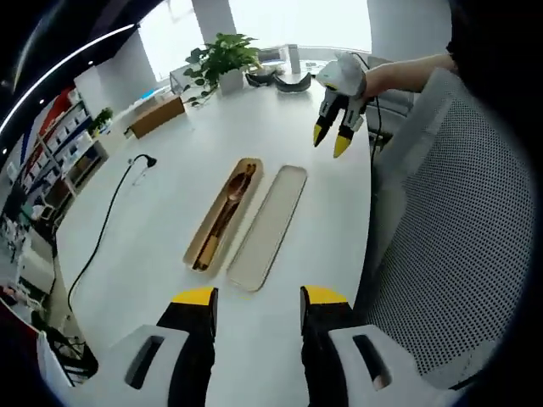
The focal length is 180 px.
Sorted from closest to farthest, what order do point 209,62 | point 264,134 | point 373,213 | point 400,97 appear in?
1. point 373,213
2. point 264,134
3. point 209,62
4. point 400,97

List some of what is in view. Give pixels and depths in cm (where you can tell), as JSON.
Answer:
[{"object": "table", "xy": [136, 255], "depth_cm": 28.8}, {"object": "spoon", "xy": [233, 188], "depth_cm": 31.4}, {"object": "chair", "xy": [450, 246]}, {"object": "case", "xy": [222, 214], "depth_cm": 29.8}]

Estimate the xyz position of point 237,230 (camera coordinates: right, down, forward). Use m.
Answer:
(-0.043, 0.041, 0.286)

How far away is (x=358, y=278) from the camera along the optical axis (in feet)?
0.667

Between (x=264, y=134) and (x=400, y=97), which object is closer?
(x=264, y=134)

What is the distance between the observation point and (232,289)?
228 mm

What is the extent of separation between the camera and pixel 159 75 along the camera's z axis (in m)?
2.714

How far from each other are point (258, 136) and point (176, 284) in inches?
15.49

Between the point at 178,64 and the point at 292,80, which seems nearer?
the point at 292,80

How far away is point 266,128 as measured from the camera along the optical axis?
18.73 inches

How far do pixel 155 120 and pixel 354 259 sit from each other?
0.985m

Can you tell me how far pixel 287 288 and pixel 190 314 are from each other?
0.560 feet

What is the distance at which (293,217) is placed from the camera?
284 millimetres

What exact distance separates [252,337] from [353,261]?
170mm

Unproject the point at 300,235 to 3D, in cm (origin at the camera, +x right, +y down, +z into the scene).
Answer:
(5.4, 4.6, 26.2)

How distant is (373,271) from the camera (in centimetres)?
21.2

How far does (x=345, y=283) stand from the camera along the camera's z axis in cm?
20.4

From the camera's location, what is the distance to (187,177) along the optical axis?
15.88 inches
